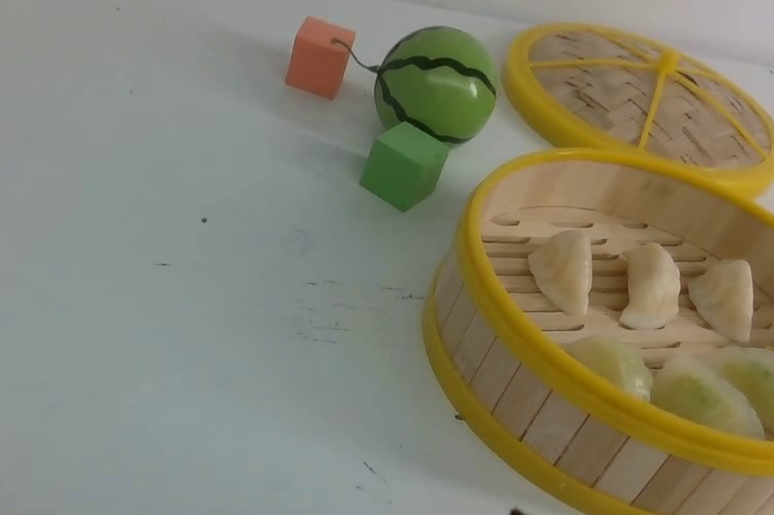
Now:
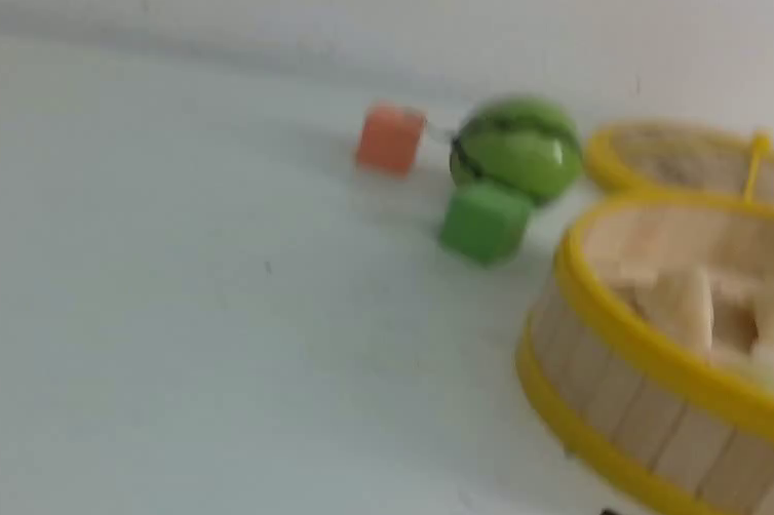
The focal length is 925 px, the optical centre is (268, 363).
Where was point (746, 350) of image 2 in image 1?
[617, 313]
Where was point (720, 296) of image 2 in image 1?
[602, 255]
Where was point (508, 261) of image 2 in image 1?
[424, 199]
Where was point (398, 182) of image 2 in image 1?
[326, 104]
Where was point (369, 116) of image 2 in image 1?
[299, 37]
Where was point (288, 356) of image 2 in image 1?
[218, 323]
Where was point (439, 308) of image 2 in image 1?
[356, 261]
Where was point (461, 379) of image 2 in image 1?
[370, 340]
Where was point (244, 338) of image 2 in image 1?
[178, 304]
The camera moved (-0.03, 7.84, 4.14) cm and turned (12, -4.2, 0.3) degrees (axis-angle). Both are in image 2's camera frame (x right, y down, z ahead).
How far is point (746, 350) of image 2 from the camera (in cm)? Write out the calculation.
In image 1: (617, 313)
Lens distortion: small
Without the rotation = (617, 313) rotated by (-12, 4.2, -0.3) degrees = (701, 507)
Disparity in y = 507 - 350 = 157 px
Pixels from centre = 507 - 363 = 144 px
Depth = (focal length * move down - pixels from centre * move ahead) / disparity = (925 * 7.84 - 144 * 4.14) / 157 = (7252 - 596.16) / 157 = 6655.84 / 157 = 42.4 cm
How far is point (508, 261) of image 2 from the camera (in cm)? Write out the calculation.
In image 1: (424, 199)
Lens distortion: small
Without the rotation = (424, 199) rotated by (-12, 4.2, -0.3) degrees = (492, 393)
Disparity in y = 393 - 261 = 132 px
Pixels from centre = 393 - 363 = 30 px
Depth = (focal length * move down - pixels from centre * move ahead) / disparity = (925 * 7.84 - 30 * 4.14) / 132 = (7252 - 124.2) / 132 = 7127.8 / 132 = 54.0 cm
